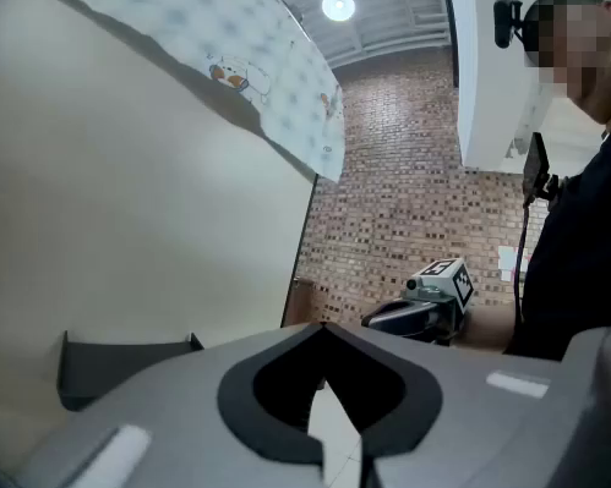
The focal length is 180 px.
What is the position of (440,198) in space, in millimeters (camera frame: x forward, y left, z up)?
(1648, -1442, 473)

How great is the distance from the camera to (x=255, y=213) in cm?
31.5

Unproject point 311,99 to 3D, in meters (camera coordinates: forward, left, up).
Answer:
(0.346, -0.009, 0.325)

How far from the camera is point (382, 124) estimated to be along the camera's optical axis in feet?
7.253

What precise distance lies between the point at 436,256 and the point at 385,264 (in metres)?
0.537

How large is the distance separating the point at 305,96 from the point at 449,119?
265.0 centimetres

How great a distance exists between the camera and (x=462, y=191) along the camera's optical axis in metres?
1.521

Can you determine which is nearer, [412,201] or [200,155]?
[200,155]

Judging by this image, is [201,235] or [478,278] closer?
[201,235]

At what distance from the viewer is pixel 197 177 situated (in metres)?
0.230

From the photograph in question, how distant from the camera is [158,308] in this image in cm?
20.4

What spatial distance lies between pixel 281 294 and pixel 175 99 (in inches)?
14.84

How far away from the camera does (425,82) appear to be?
1.946 metres

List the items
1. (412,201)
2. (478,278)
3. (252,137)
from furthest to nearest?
(412,201) → (478,278) → (252,137)

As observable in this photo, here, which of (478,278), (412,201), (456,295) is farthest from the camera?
(412,201)

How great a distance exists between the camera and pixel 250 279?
0.319 m

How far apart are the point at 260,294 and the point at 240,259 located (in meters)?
0.080

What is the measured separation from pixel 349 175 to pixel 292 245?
2.206 meters

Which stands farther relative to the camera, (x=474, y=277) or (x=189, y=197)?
(x=474, y=277)

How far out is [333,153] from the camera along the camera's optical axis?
420mm

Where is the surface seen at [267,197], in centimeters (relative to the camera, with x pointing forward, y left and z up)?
(33.2, 7.1, 8.5)

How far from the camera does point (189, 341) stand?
0.777 feet

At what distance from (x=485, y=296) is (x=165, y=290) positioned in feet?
7.022
